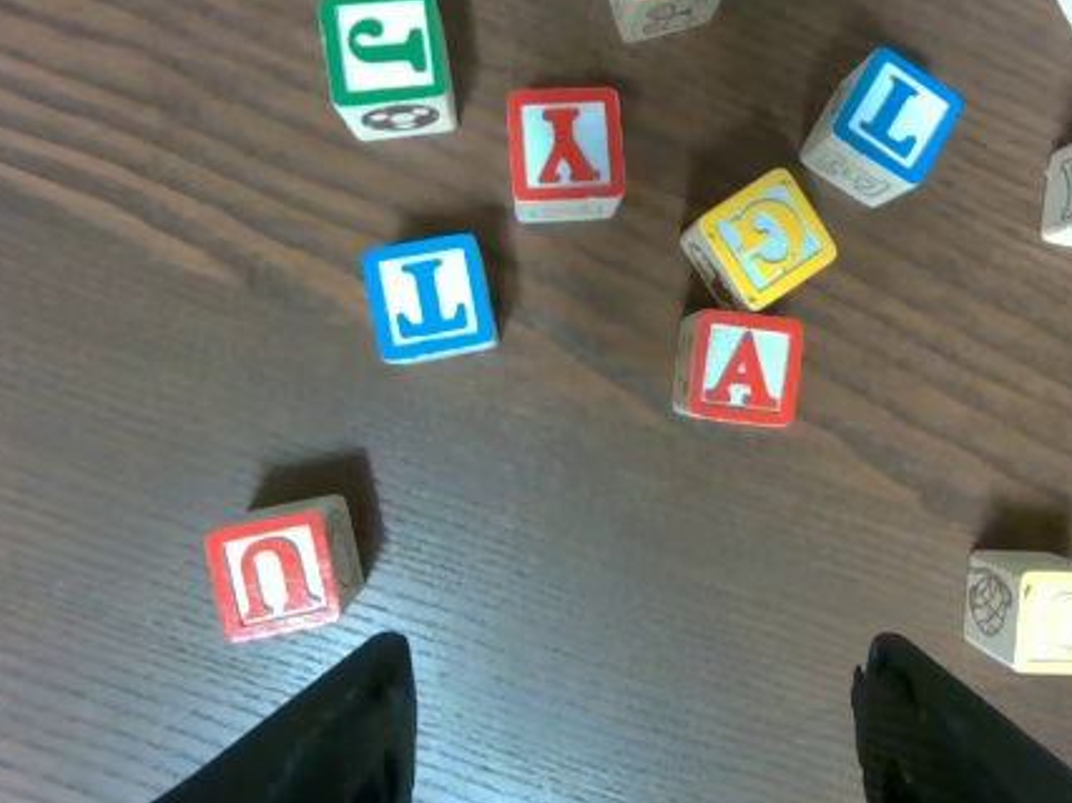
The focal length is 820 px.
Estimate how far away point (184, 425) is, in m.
0.237
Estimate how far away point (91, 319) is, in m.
0.233
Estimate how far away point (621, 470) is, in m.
0.252
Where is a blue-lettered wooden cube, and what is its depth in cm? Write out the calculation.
Pixel: (420, 274)
Edge pixels: (372, 308), (489, 289)
Apparent size = sqrt((489 - 372)^2 + (308 - 289)^2) = 119 px
Actual size ≈ 3.1 cm
Distance = focal length * actual size / apparent size = 820 * 3.1 / 119 = 21.4 cm
